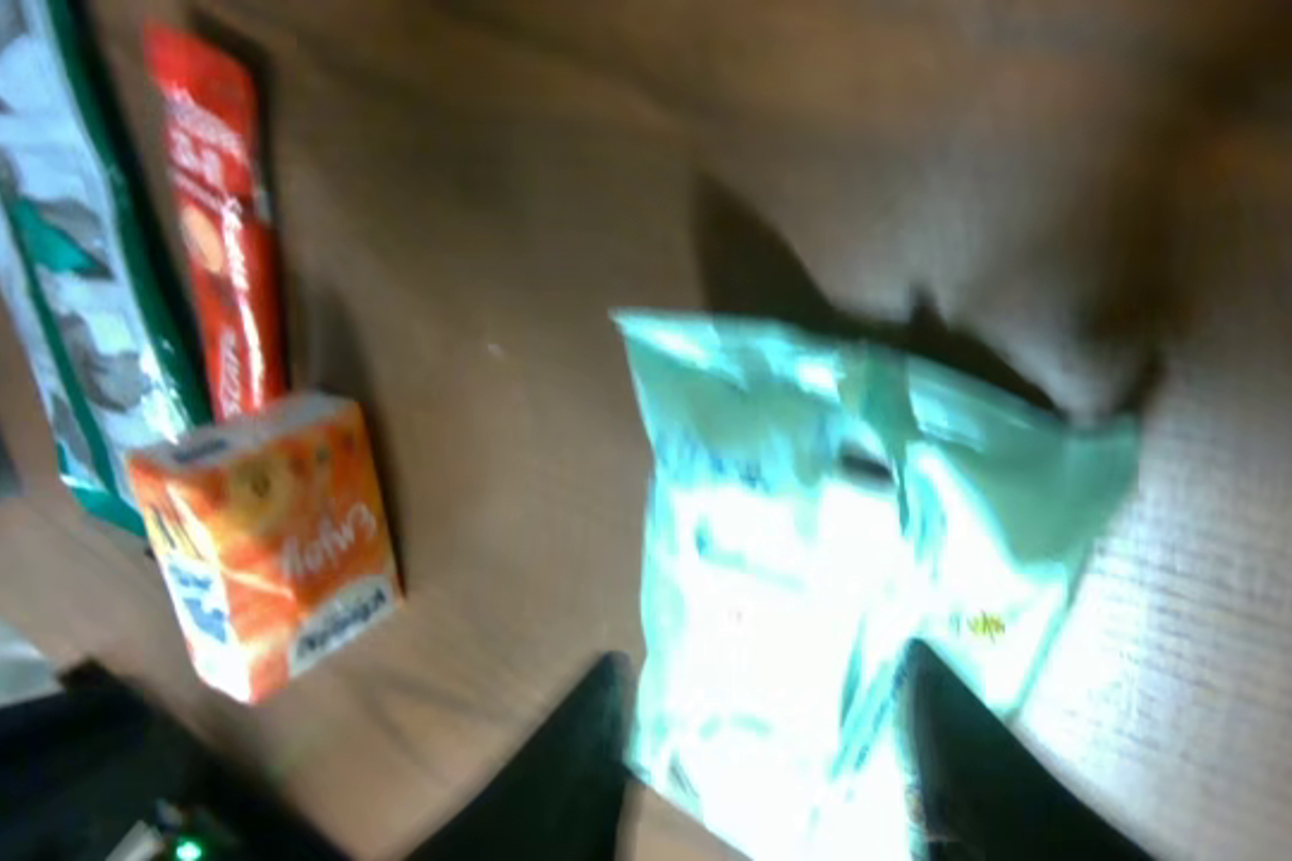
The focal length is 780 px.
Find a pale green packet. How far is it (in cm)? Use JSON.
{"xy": [881, 503], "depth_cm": 11.4}
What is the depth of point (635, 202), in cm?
14.1
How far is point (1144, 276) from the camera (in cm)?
10.3
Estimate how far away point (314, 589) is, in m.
0.211
